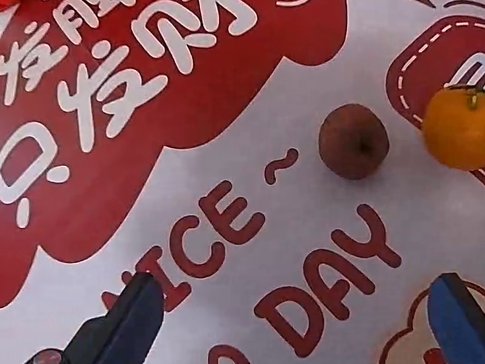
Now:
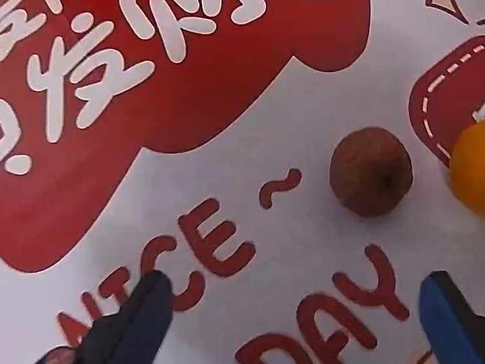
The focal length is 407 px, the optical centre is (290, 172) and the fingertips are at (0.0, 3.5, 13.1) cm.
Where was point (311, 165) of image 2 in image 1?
[305, 144]
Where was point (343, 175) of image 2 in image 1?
[330, 148]
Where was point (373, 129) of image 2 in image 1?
[350, 105]
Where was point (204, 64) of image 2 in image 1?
[209, 72]
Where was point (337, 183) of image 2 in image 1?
[326, 155]
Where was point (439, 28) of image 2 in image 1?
[409, 15]
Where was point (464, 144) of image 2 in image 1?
[431, 109]
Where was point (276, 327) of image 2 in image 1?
[287, 281]
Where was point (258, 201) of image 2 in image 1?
[264, 179]
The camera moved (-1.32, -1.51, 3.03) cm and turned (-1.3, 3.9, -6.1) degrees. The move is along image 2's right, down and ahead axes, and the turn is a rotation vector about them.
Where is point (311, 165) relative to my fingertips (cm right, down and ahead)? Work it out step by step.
In image 1: (305, 144)
Lens distortion: small
With the camera's turn undone = (305, 144) rotated by (1.3, -3.9, 6.1) degrees = (281, 135)
Parallax in x = 281 - 311 = -30 px
Pixels from centre = 281 - 290 = -9 px
Depth = (focal length × move right - pixels from centre × move ahead) / parallax = (407 × (-1.32) - (-9) × 3.03) / (-30) = (-537.24 - (-27.27)) / (-30) = -509.97 / (-30) = 17.0 cm
Right of the camera = (x - centre x) × depth / focal length = (311 - 290) × 17.0 / 407 = 0.9 cm
Down from the camera = (y - centre y) × depth / focal length = (165 - 172) × 17.0 / 407 = -0.3 cm
From the fingertips = (right, down, depth) - fingertips = (0.9, -0.3, 17.0) - (0.0, 3.5, 13.1) = (0.9, -3.8, 3.9) cm
Would the fingertips close on that exact spot? no
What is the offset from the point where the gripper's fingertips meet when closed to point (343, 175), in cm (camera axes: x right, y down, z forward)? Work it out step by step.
In image 1: (330, 148)
Lens distortion: small
With the camera's turn undone = (330, 148) rotated by (1.3, -3.9, 6.1) degrees = (305, 142)
Parallax in x = 305 - 343 = -38 px
Pixels from centre = 305 - 290 = 15 px
Depth = (focal length × move right - pixels from centre × move ahead) / parallax = (407 × (-1.32) - 15 × 3.03) / (-38) = (-537.24 - 45.45) / (-38) = -582.69 / (-38) = 15.3 cm
Right of the camera = (x - centre x) × depth / focal length = (343 - 290) × 15.3 / 407 = 2.0 cm
Down from the camera = (y - centre y) × depth / focal length = (175 - 172) × 15.3 / 407 = 0.1 cm
From the fingertips = (right, down, depth) - fingertips = (2.0, 0.1, 15.3) - (0.0, 3.5, 13.1) = (2.0, -3.4, 2.2) cm
Would the fingertips close on that exact spot? no
